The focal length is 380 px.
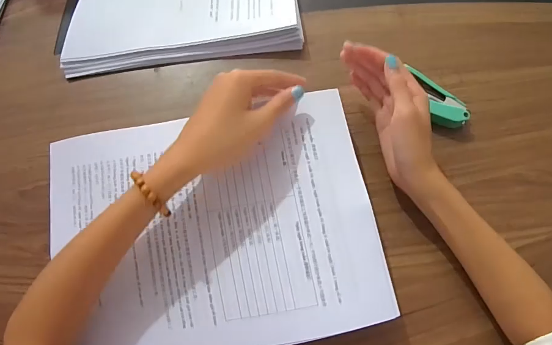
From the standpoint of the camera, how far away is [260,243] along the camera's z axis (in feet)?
1.02

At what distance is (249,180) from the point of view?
0.33m

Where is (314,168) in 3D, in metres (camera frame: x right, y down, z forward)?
(0.033, -0.004, 0.326)

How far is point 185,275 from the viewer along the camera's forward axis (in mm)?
305

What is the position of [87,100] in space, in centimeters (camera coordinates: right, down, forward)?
(-23.0, -8.1, 41.2)

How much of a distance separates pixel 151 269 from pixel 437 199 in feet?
0.83

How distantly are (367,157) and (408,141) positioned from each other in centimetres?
7.7

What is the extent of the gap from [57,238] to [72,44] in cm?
24.6

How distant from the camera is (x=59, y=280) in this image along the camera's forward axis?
0.778 ft

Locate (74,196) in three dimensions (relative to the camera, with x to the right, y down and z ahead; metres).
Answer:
(-0.193, 0.028, 0.327)

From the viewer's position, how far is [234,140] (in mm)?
279

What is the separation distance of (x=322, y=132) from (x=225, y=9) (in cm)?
20.4

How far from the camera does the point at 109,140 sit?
0.34 m

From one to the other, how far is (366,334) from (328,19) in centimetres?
35.0

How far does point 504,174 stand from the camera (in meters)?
0.36

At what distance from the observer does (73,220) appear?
0.32 metres

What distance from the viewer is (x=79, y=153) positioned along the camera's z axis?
0.34 m
